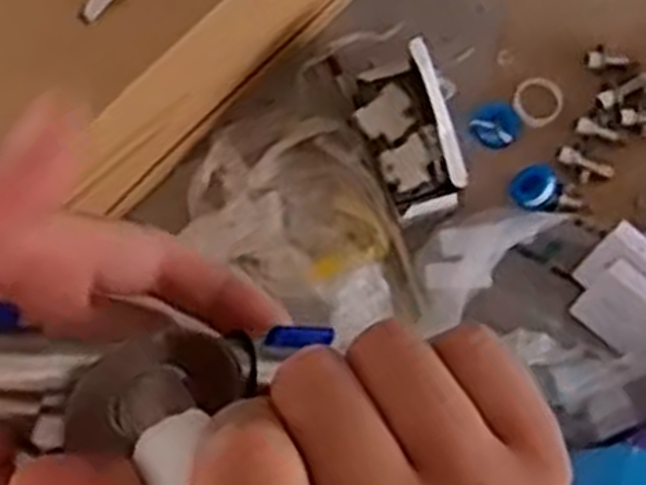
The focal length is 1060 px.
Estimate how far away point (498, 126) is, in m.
1.571
